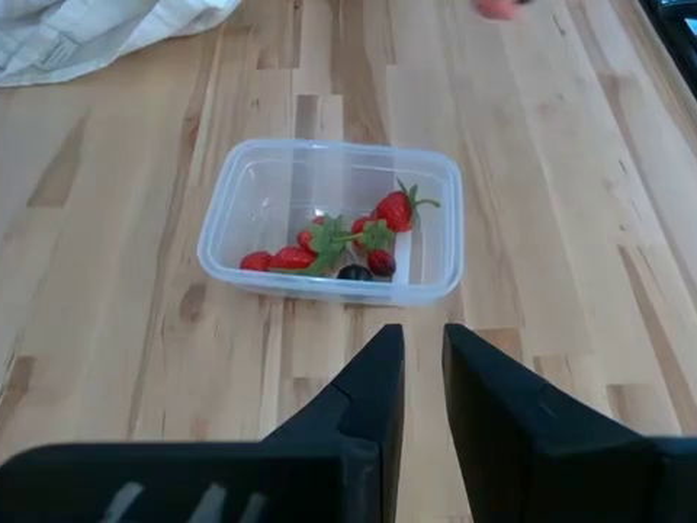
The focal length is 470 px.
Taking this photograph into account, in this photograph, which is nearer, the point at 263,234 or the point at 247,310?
the point at 247,310

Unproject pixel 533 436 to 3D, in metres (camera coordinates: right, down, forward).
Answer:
(0.023, 0.022, 0.057)

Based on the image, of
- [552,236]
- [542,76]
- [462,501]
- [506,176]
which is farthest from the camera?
[542,76]

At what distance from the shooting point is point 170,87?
46.6 cm

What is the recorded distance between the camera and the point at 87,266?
1.188 feet

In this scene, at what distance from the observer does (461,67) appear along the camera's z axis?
48.4 cm

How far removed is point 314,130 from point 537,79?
0.241 meters

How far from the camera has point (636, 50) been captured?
1.639ft

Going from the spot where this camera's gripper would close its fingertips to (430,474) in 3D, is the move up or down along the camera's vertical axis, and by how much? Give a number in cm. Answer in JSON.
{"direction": "down", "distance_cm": 11.0}

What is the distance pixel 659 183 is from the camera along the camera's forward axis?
40.0 cm

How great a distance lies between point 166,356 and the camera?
0.324m

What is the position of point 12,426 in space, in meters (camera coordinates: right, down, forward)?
(-0.208, 0.102, 0.302)

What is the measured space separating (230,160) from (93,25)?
0.786ft

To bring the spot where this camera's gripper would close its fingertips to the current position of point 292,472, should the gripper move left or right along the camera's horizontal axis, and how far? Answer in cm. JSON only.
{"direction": "left", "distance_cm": 2.2}

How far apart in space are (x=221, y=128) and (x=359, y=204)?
15.3cm

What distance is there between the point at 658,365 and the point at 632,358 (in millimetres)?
18

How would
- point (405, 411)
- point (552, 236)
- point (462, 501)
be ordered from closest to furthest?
point (462, 501)
point (405, 411)
point (552, 236)

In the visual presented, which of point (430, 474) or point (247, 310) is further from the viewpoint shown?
point (247, 310)

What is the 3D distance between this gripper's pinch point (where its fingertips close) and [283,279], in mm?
204

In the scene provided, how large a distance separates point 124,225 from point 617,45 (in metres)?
0.539

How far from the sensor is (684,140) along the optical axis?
0.427 metres

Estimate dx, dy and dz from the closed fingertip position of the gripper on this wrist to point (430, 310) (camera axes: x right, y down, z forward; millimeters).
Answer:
(42, 16, 231)

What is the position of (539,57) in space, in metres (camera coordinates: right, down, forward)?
(0.206, -0.221, 0.493)

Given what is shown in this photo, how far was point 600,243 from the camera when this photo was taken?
36.8 cm

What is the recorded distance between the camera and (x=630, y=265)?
0.357 metres

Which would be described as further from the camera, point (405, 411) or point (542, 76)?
point (542, 76)

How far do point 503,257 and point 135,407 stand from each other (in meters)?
0.280
